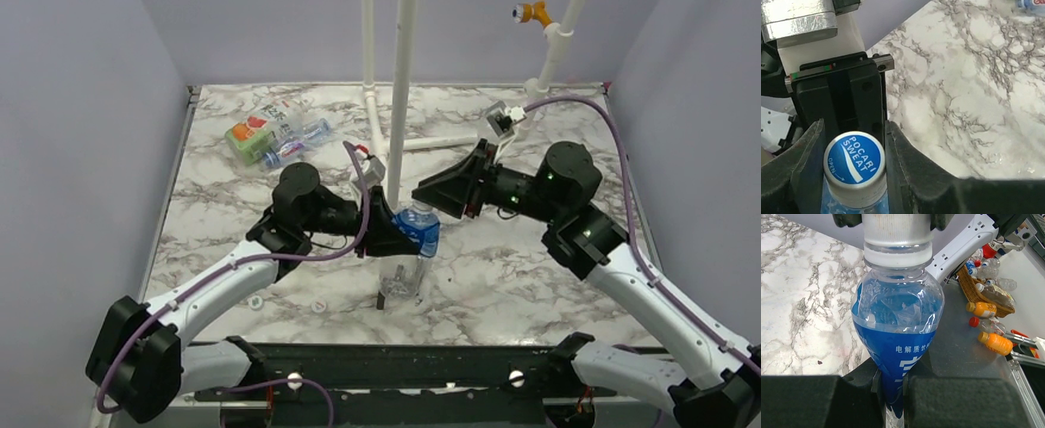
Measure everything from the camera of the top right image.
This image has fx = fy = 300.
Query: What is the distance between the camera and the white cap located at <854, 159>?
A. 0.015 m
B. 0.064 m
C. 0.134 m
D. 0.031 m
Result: C
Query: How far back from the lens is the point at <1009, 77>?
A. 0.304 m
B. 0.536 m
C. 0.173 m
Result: B
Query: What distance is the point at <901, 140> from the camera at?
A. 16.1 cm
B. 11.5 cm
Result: B
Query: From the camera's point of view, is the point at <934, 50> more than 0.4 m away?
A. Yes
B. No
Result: A
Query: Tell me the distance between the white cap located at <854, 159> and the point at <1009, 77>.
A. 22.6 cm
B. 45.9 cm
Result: B
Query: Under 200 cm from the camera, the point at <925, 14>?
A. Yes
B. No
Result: A
